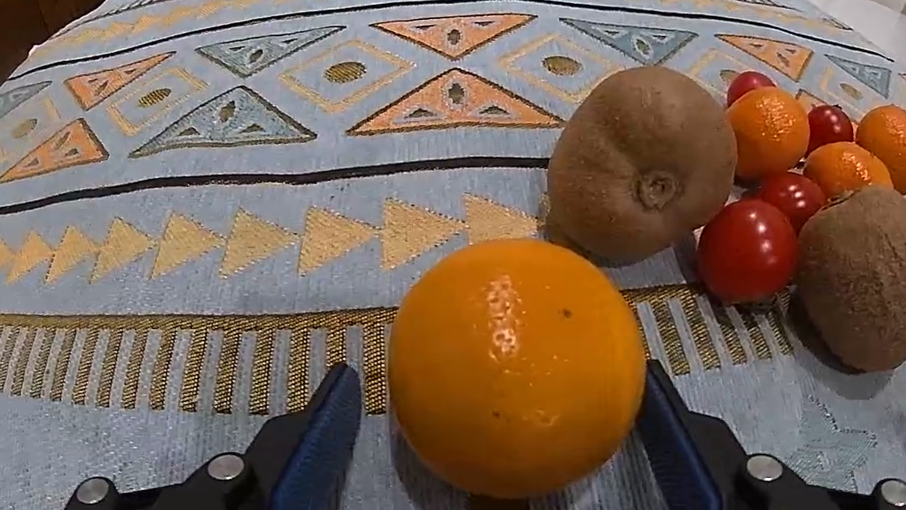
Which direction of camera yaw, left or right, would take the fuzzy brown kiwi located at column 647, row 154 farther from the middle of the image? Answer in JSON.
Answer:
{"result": "left"}
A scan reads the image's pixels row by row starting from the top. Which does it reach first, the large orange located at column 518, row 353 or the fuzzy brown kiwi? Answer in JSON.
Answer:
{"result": "the fuzzy brown kiwi"}
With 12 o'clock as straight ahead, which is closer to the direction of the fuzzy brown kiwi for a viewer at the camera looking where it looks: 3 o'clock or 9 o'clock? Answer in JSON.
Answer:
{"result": "3 o'clock"}
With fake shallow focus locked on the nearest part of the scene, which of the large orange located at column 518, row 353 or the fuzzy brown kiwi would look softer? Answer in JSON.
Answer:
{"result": "the fuzzy brown kiwi"}
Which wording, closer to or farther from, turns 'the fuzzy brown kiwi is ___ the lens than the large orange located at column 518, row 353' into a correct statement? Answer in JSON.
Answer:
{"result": "farther from"}
